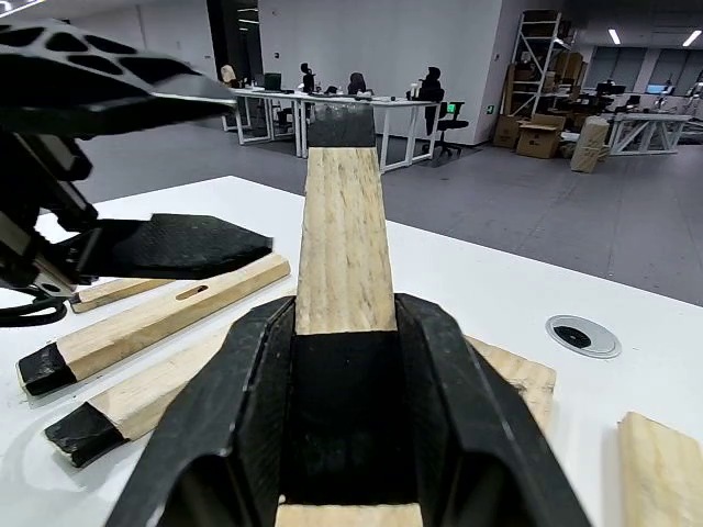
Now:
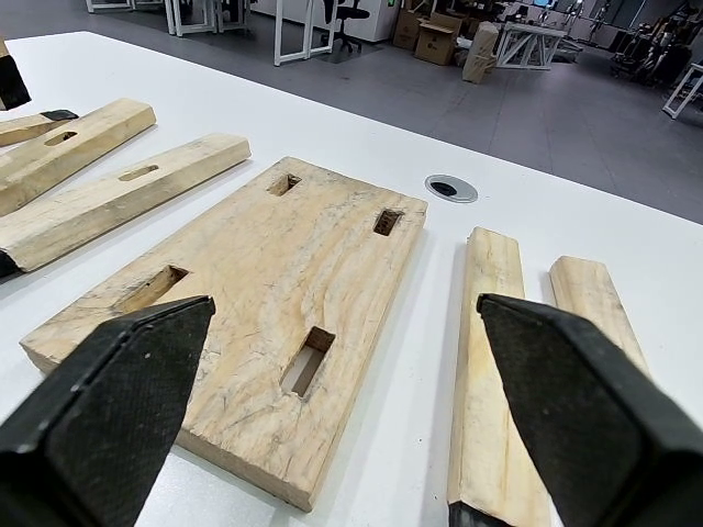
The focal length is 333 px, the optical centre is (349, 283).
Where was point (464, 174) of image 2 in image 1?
[597, 314]
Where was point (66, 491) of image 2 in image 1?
on the gripper
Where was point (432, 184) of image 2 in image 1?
[556, 330]
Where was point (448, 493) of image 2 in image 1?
out of view
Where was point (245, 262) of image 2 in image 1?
hidden
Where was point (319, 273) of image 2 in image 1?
hidden
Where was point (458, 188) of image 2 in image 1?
[593, 335]
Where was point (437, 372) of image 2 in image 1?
out of view
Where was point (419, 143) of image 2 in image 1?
[533, 271]
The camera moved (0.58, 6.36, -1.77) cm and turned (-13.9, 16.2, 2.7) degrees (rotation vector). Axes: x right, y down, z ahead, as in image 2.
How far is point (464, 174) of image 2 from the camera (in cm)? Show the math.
Same point in image 1: (597, 314)
Lens distortion: small
With the camera's turn undone = (597, 314) rotated by (13.9, -16.2, -2.7) degrees = (474, 225)
Disparity in y = 225 - 174 = 51 px
Pixels from centre = 225 - 283 = -58 px
Depth = (focal length * move down - pixels from centre * move ahead) / disparity = (333 * 6.36 - (-58) * (-1.77)) / 51 = (2117.88 - 102.66) / 51 = 2015.22 / 51 = 39.5 cm
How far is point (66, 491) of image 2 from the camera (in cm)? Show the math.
Same point in image 1: it moves with the camera, so can't triangulate
Estimated depth: about 4.8 cm
